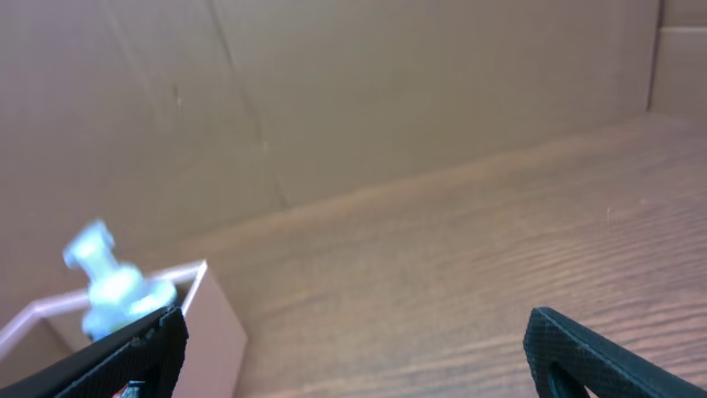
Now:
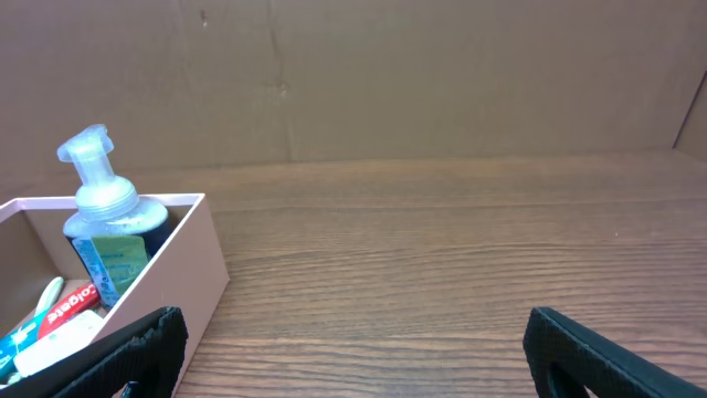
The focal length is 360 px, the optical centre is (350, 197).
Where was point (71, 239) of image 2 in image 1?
[91, 337]
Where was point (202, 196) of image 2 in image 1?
[205, 264]
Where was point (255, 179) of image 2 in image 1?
[256, 232]
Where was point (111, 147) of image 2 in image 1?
[112, 243]
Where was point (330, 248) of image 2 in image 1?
[338, 285]
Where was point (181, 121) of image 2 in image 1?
[175, 193]
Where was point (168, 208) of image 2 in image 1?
[175, 284]
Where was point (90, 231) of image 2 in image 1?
[107, 323]
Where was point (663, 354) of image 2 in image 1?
[674, 321]
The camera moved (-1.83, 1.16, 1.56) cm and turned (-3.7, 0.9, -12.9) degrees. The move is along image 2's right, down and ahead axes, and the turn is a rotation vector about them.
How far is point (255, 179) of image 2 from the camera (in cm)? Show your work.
Match in image 1: (256, 232)
Lens distortion: small
With the camera's turn undone = (256, 232) rotated by (3.7, -0.9, 12.9) degrees = (247, 186)
Disparity in x = 247 - 255 = -8 px, too small to triangulate
Estimated depth ≈ 58.1 cm
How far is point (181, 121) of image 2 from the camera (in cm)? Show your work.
Match in image 1: (175, 193)
Lens distortion: small
With the camera's turn undone = (175, 193) rotated by (3.7, -0.9, 12.9) degrees = (175, 130)
Disparity in y = 130 - 121 = 9 px, too small to triangulate
Estimated depth ≈ 59.5 cm
